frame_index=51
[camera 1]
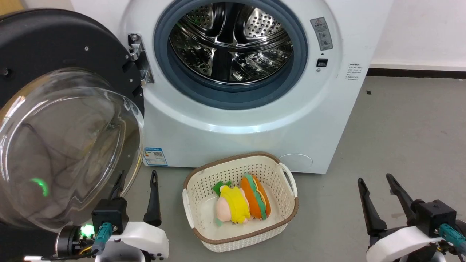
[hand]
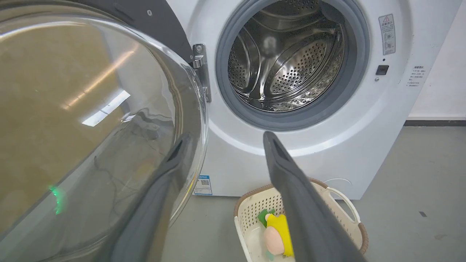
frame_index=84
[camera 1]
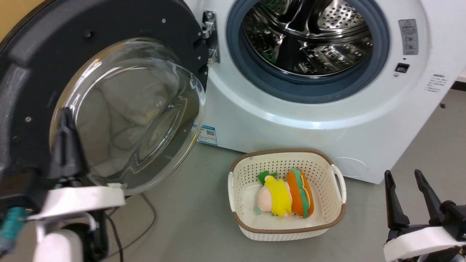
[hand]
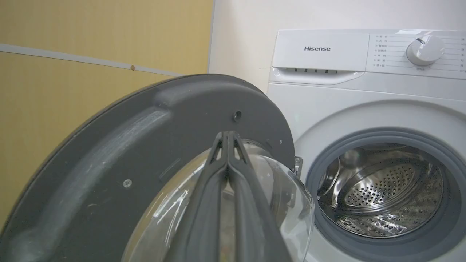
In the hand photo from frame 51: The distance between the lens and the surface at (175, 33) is 29.7 centimeters.
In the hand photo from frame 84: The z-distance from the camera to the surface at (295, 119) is 42.1 centimeters.
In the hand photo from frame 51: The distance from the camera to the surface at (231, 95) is 45.1 centimeters.
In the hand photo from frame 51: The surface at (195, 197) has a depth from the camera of 69.9 centimeters.
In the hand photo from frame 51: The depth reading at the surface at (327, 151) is 49.6 centimeters.
